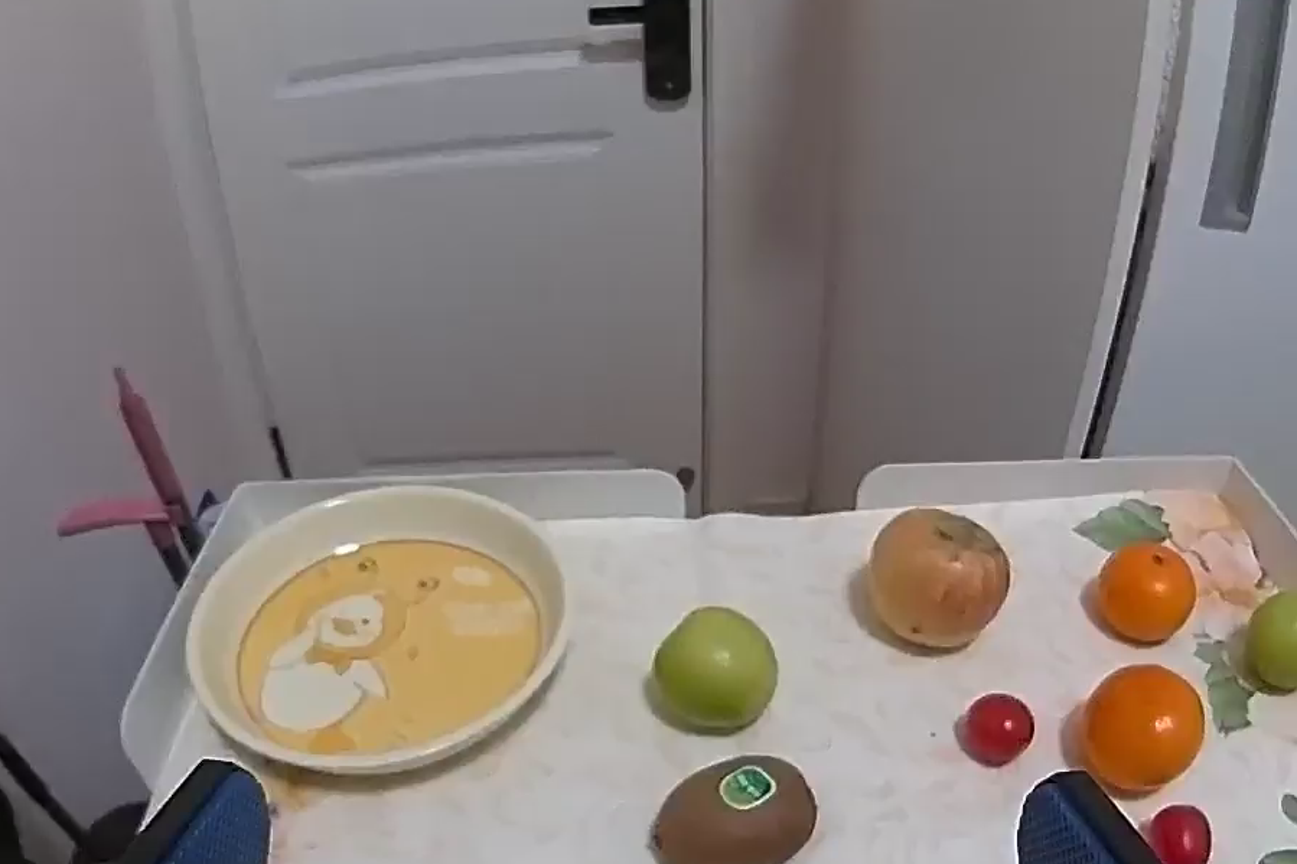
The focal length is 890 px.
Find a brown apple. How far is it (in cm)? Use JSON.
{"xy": [939, 577], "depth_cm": 42.5}
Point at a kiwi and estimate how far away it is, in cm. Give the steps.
Pixel: (735, 820)
Endpoints: (651, 847), (812, 793)
Apparent span = √((812 − 651)² + (847 − 793)²) = 170 px
Real span ≈ 7.1 cm
Distance from the camera = focal length × real span ÷ apparent span = 890 × 7.1 ÷ 170 = 37.2 cm
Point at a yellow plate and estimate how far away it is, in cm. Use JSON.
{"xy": [377, 632], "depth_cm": 47.1}
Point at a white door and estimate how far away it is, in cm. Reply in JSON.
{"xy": [439, 69], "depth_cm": 111.7}
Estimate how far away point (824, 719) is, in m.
0.439
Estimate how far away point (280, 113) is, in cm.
113.7
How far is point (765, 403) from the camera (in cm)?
151.5
